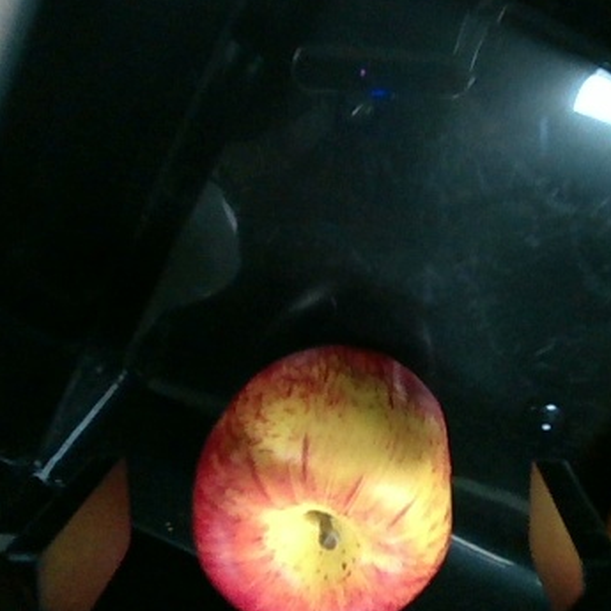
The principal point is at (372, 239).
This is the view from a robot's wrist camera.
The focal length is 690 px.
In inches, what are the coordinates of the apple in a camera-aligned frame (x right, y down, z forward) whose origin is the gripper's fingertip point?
(-0.1, -0.1, 0.1)

